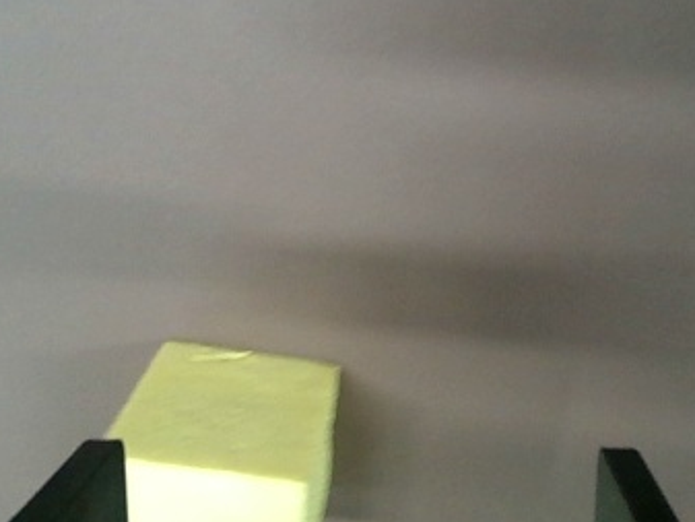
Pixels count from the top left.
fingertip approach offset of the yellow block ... 6.3 cm
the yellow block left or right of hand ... left
